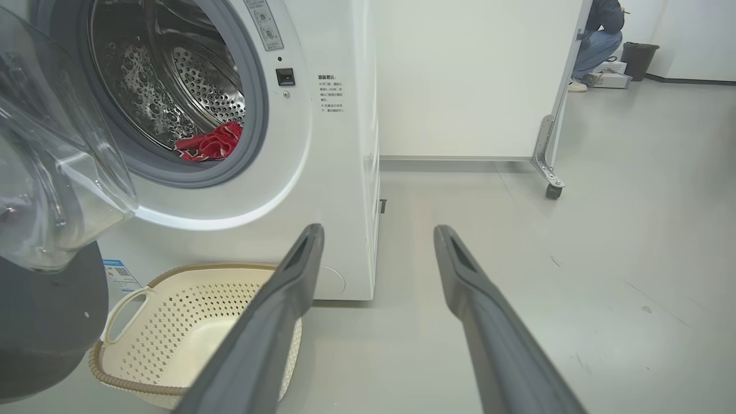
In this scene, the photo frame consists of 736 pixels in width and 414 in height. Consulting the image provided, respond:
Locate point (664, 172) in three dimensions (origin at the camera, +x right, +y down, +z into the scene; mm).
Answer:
(1047, -115, 946)

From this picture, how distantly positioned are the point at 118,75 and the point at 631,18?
10.332 ft

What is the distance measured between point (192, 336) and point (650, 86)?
3080 mm

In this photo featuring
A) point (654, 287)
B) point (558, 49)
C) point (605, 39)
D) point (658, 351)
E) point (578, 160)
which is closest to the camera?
point (658, 351)

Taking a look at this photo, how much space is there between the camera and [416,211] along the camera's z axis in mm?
811

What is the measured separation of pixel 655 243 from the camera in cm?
66.9

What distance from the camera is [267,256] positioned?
0.478m

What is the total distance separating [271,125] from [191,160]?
0.583 feet

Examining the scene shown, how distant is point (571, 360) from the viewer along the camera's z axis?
45.6 cm

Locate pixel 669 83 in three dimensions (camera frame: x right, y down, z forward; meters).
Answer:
(2.369, -0.954, 2.073)

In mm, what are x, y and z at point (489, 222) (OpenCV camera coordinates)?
(334, 47, 763)

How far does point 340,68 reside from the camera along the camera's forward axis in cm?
30.4

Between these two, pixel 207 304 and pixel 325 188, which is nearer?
pixel 325 188

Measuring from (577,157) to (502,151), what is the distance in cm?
38.5

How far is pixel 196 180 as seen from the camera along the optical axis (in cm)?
41.5

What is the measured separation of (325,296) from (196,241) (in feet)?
0.794

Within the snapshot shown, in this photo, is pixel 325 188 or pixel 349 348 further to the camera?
pixel 349 348

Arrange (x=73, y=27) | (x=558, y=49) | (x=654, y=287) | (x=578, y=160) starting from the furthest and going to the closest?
(x=578, y=160) > (x=558, y=49) > (x=654, y=287) > (x=73, y=27)

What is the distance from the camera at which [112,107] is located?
423 millimetres

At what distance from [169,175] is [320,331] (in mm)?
356

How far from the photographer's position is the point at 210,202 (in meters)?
0.438

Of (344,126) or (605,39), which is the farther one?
(605,39)

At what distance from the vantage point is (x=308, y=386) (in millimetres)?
440
